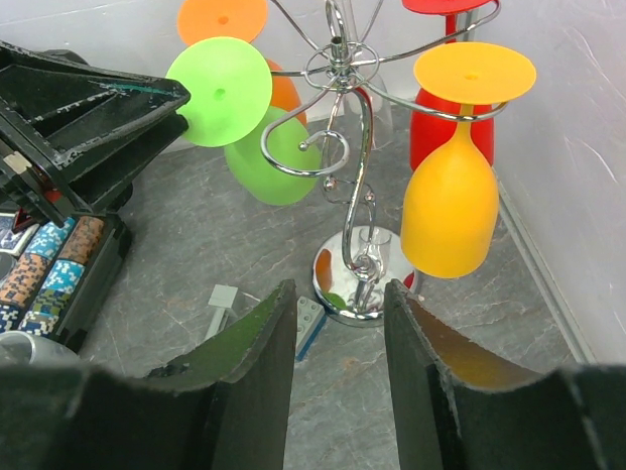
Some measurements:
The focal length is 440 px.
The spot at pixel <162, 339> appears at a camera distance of 58 cm.
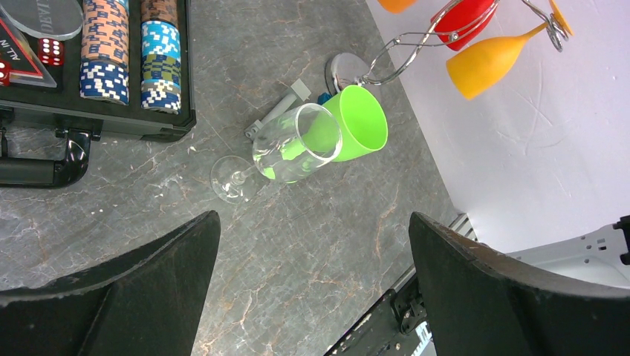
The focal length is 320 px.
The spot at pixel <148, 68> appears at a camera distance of 33 cm.
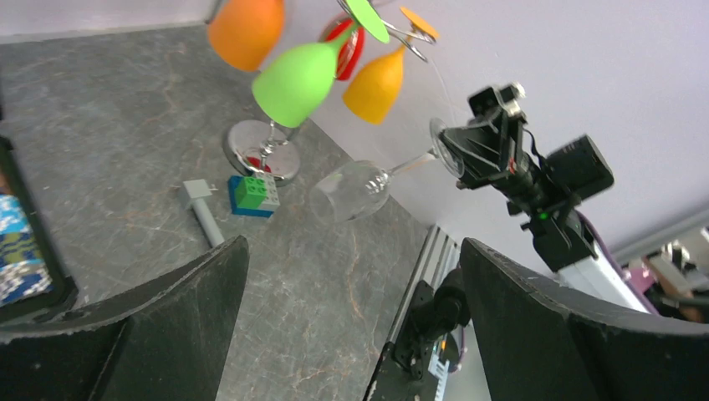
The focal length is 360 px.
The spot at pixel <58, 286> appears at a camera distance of 33 cm.
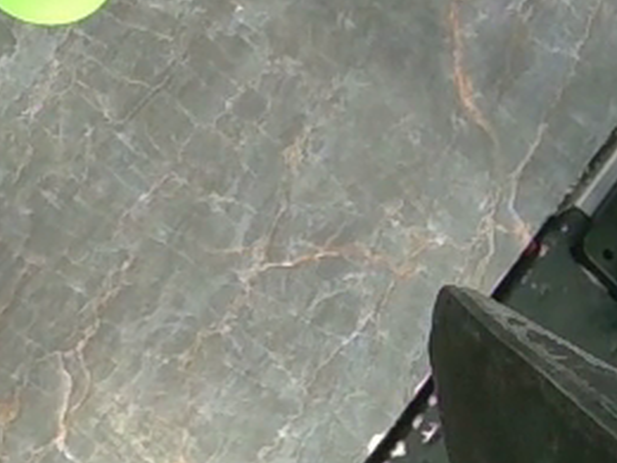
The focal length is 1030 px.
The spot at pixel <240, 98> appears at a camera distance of 52 cm.
